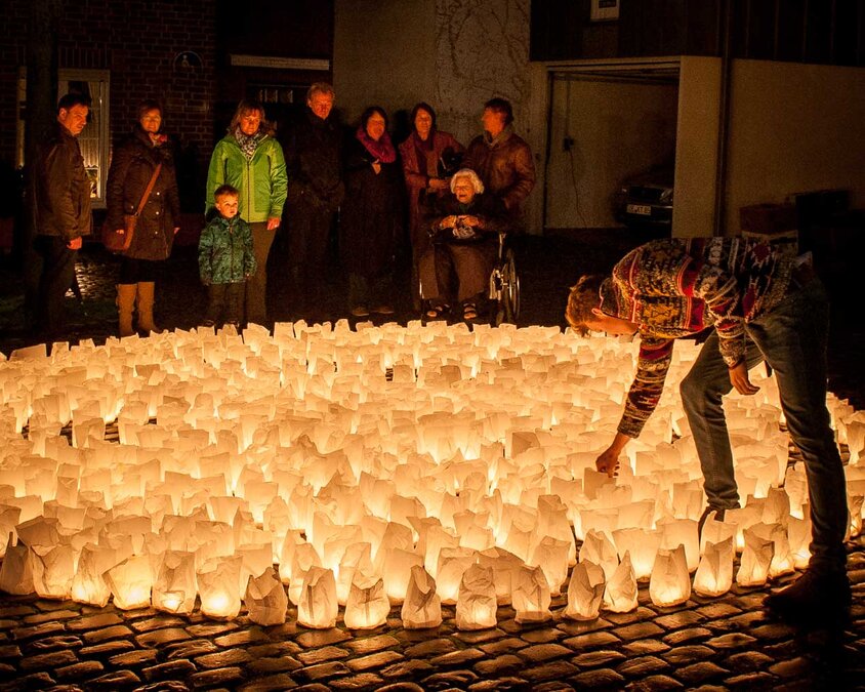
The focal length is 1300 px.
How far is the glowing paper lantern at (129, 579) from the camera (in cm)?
480.1
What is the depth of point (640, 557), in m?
5.11
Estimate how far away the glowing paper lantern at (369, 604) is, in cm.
462.1
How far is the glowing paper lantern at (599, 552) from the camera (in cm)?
494.1
